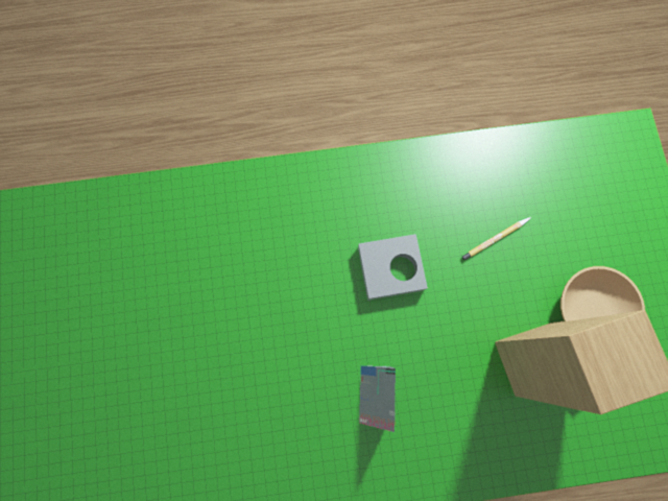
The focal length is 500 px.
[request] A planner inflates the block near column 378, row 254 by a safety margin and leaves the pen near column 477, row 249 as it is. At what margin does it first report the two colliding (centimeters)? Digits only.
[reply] 6.6
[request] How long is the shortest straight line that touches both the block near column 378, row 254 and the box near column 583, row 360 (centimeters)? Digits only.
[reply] 12.7
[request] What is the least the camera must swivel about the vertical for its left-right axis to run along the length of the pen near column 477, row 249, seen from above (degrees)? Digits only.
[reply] 31
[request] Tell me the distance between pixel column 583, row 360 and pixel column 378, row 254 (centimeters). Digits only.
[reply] 31.7
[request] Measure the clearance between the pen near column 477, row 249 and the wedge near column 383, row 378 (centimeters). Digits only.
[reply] 19.7
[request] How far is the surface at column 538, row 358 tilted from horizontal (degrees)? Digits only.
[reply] 90
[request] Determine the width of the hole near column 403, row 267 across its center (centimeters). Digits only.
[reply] 4.1
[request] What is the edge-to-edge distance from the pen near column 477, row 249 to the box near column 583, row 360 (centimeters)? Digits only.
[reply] 12.8
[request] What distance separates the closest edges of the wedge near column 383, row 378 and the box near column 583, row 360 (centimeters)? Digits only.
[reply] 16.2
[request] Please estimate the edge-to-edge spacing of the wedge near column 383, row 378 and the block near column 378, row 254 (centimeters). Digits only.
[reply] 9.6
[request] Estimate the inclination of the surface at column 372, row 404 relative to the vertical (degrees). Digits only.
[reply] 27
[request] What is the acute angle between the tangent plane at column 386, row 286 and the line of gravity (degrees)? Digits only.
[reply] 90
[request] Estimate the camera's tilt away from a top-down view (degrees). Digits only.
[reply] 12
